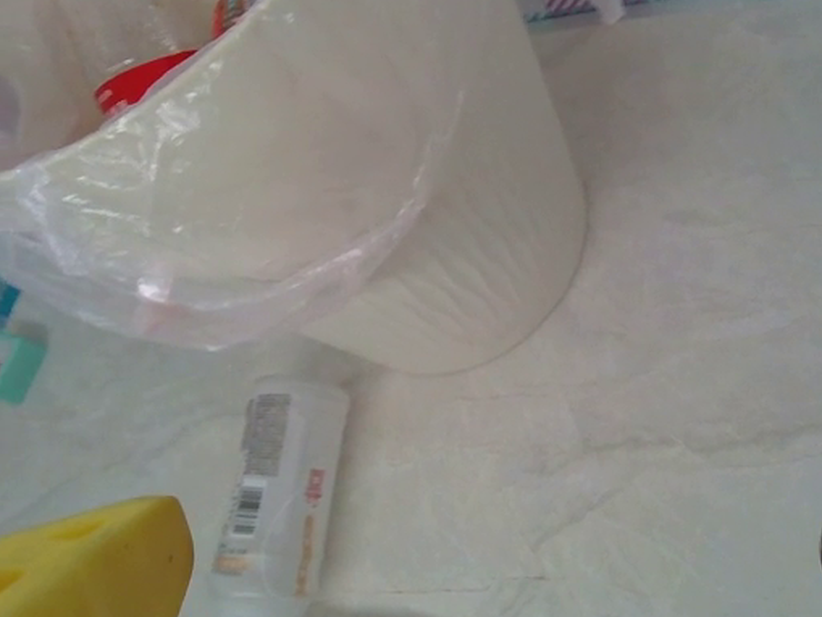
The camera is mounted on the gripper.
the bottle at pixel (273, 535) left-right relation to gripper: left
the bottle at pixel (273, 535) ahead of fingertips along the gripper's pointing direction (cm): 21.0
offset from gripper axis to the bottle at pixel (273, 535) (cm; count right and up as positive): (-13.7, -23.3)
